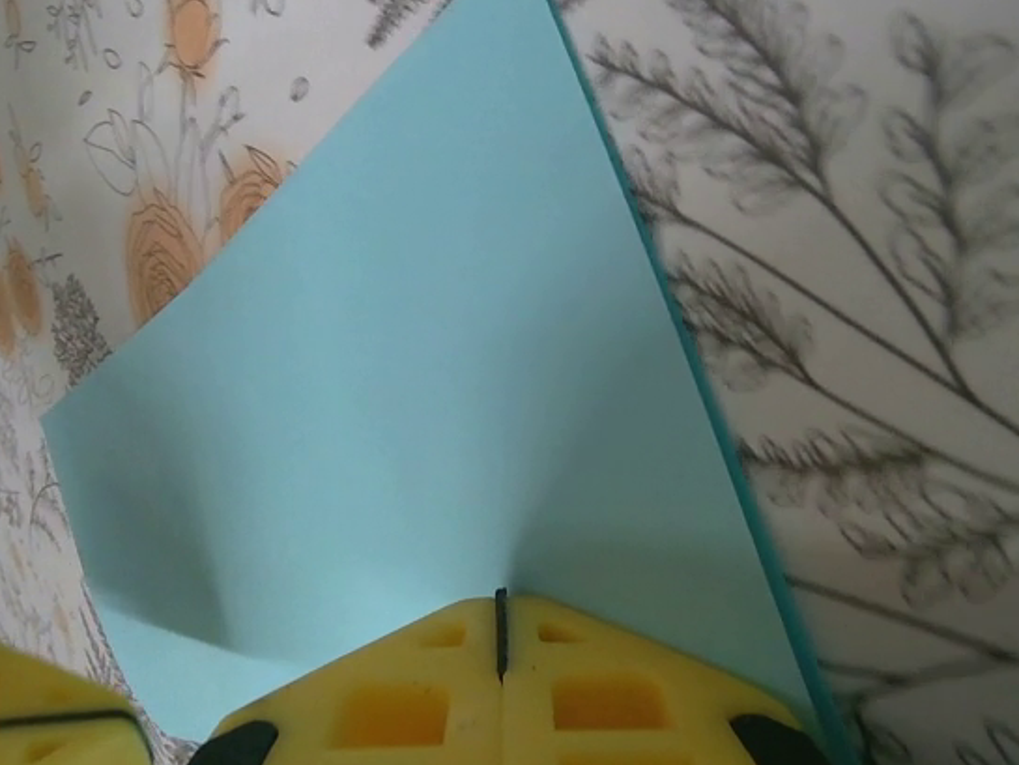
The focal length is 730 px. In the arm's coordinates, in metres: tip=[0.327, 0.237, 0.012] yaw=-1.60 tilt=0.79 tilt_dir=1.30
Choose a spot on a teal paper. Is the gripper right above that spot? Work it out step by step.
Teal paper: at (419, 401)
Spot straight below the gripper: (513, 626)
Gap right in the image ≈ -0.016 m
Gap up in the image ≈ 0.028 m
Image right, in the arm's axes = (cos(yaw), sin(yaw)) = (cos(-1.60), sin(-1.60)) = (-0.029, -1.000)
Image up, in the arm's axes = (-sin(yaw), cos(yaw)) = (1.000, -0.029)
Move = gap right × image right + gap up × image up = -0.016 × (-0.029, -1.000) + 0.028 × (1.000, -0.029) = (0.028, 0.015) m
New position = tip + move = (0.327, 0.237) + (0.028, 0.015) = (0.355, 0.252) m
Distance to move = √(0.028² + 0.015²) = 0.032 m
Lined up (within 0.02 m)? 0.032 ≥ 0.02, so no
